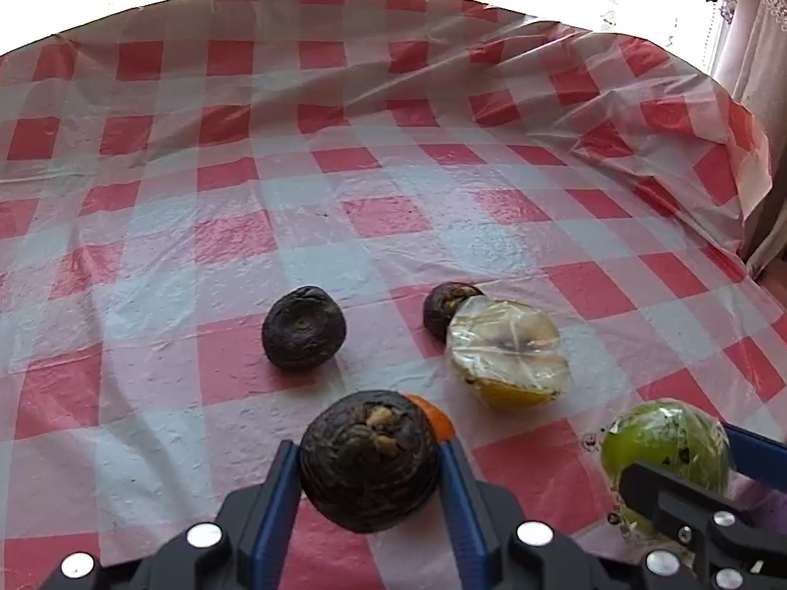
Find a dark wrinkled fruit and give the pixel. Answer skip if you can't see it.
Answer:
(368,471)
